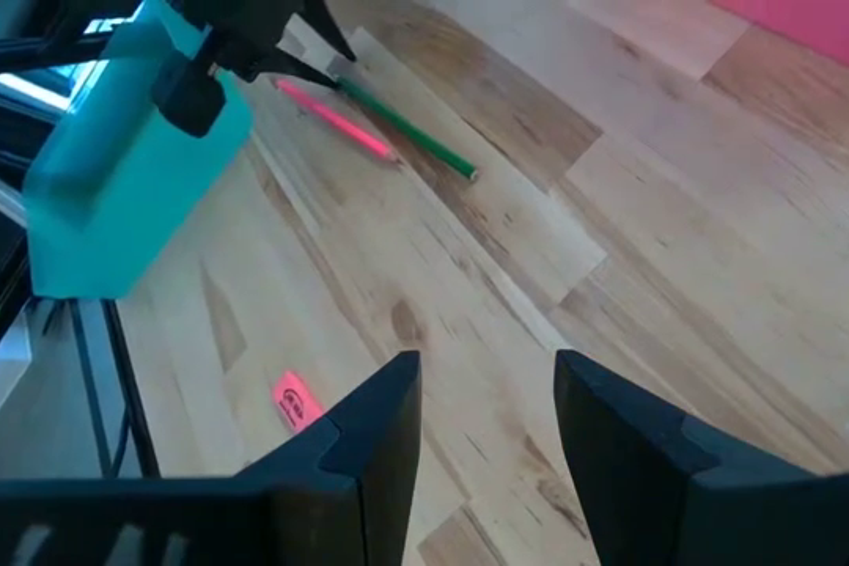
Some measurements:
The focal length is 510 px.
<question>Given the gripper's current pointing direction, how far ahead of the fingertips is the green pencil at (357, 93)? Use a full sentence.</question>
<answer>The approach depth from the fingertips to the green pencil at (357, 93) is about 30.6 cm.</answer>
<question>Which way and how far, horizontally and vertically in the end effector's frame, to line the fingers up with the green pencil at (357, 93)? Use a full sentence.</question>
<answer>Aligning the claw with the green pencil at (357, 93) in the tool frame takes 7.5 cm left and 5.5 cm up.</answer>
